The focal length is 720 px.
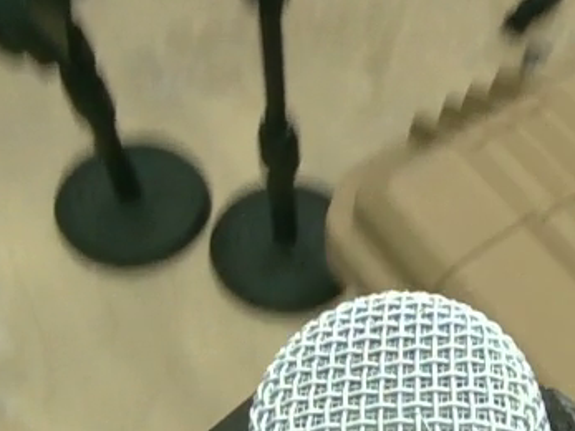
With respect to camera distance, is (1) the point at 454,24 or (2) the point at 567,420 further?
(1) the point at 454,24

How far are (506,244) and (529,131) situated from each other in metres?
0.057

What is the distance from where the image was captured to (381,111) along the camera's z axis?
57.1 centimetres

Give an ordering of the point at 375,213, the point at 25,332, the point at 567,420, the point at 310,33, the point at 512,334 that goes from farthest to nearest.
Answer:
the point at 310,33
the point at 25,332
the point at 375,213
the point at 512,334
the point at 567,420

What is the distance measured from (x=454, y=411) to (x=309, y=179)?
0.455 meters

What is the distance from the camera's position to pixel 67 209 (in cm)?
53.1

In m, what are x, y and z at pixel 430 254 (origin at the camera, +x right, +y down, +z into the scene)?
(0.058, 0.016, 0.289)

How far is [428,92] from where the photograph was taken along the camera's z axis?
1.901ft

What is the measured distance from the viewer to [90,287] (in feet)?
1.685

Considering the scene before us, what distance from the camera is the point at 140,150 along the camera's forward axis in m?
0.547

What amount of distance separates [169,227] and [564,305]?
12.52 inches

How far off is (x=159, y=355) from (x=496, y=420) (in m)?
0.415

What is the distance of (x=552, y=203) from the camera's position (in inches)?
11.35

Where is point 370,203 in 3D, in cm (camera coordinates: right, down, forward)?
(3.6, -0.5, 31.1)

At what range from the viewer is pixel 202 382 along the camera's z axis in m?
0.480

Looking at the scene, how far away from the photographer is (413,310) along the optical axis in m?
0.107

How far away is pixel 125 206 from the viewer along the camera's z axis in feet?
1.738

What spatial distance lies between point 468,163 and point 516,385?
0.691 ft

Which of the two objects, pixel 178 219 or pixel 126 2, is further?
pixel 126 2

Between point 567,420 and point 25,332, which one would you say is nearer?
point 567,420

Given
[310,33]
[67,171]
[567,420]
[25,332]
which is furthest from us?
[310,33]

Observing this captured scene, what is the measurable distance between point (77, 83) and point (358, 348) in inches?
14.54

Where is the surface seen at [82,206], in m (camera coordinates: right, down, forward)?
(-0.138, -0.005, 0.531)
